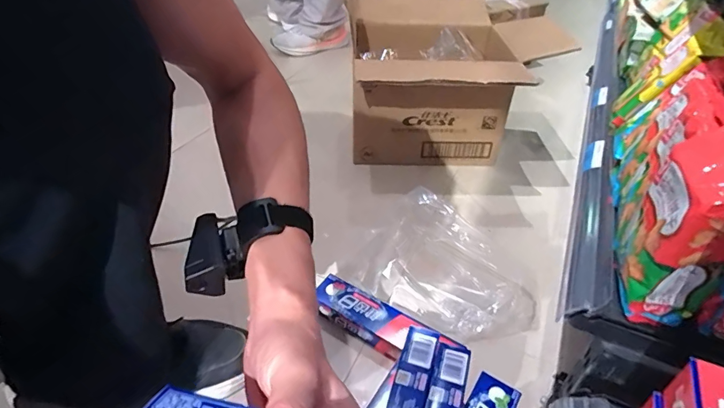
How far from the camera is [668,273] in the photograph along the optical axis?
1.075 feet

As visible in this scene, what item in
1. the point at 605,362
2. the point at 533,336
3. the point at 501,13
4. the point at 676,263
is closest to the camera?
the point at 676,263

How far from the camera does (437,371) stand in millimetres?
435

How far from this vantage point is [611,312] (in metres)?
0.378

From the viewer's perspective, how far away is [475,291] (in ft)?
2.159

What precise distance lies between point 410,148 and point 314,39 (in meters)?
0.719

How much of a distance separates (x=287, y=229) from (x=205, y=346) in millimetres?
265

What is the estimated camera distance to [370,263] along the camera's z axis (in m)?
0.692

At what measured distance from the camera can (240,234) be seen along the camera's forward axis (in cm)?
35.1

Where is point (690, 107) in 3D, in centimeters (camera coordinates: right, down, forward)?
(31.5, -9.2, 40.2)

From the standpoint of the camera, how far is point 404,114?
2.793ft

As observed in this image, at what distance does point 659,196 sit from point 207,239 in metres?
0.375

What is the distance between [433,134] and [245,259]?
618mm

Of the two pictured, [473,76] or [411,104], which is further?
[411,104]

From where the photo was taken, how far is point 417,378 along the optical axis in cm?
43.2

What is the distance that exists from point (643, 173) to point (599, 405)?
0.768 feet

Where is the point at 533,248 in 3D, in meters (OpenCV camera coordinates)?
(0.302, 0.079, 0.741)

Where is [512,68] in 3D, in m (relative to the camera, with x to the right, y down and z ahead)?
(0.269, -0.241, 0.757)

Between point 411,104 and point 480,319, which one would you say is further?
point 411,104

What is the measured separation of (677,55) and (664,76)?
41 mm

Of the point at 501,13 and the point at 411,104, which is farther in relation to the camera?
the point at 501,13

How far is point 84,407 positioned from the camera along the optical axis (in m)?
0.507

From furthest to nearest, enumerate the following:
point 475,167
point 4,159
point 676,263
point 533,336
point 475,167, point 533,336, point 676,263, point 4,159
